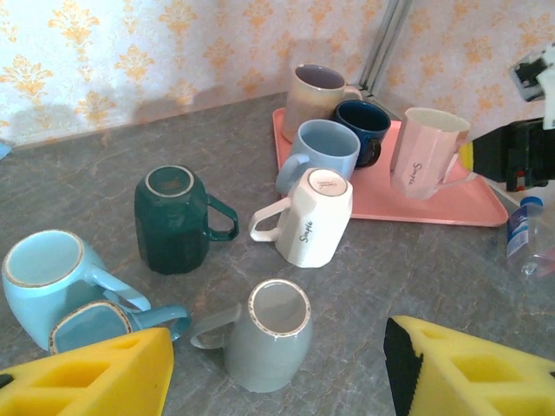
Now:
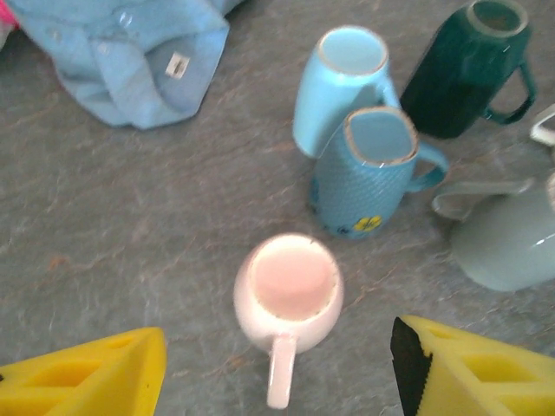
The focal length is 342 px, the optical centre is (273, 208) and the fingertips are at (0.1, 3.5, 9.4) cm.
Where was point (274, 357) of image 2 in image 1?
out of view
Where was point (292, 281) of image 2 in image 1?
out of view
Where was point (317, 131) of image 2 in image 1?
[47, 333]
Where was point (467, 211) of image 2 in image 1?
[222, 337]
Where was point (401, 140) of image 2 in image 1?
[114, 331]
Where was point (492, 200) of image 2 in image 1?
[230, 326]
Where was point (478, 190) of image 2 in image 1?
[216, 323]
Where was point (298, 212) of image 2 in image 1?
out of view
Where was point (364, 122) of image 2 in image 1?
[71, 328]
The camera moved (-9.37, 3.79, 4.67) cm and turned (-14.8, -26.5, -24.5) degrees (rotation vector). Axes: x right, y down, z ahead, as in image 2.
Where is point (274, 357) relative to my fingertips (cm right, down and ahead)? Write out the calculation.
Match in image 1: out of view, so can't triangulate
Depth by eye: about 20.4 cm
Right of the camera = (x - centre x) * depth / focal length = (274 - 273) * 20.4 / 342 = 0.1 cm
Down from the camera = (y - centre y) * depth / focal length = (357 - 208) * 20.4 / 342 = 8.9 cm
From the fingertips = (right, down, depth) - fingertips = (0.1, 8.9, 20.4) - (0.1, 3.5, 9.4) = (0.0, 5.4, 11.0) cm
If I closed now, would that point be between the fingertips? no
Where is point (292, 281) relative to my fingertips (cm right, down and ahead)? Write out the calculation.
Match in image 1: out of view, so can't triangulate
Depth by eye: about 19.5 cm
Right of the camera = (x - centre x) * depth / focal length = (292 - 273) * 19.5 / 342 = 1.1 cm
Down from the camera = (y - centre y) * depth / focal length = (281 - 208) * 19.5 / 342 = 4.2 cm
From the fingertips = (right, down, depth) - fingertips = (1.1, 4.2, 19.5) - (0.1, 3.5, 9.4) = (1.0, 0.7, 10.1) cm
If I closed now, would that point be between the fingertips? no
